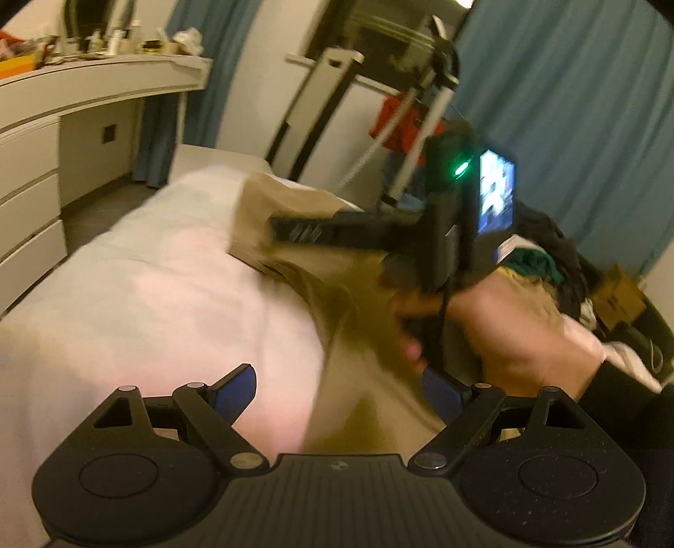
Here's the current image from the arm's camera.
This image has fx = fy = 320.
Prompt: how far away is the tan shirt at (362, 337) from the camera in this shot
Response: 0.276 meters

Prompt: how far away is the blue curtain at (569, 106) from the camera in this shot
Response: 0.978 meters

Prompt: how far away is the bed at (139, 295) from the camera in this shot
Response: 0.211 meters

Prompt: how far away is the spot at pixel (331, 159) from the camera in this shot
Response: 1.458 meters

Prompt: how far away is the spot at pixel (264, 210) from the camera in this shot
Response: 0.316 meters

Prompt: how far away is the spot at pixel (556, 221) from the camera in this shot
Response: 1.318 meters

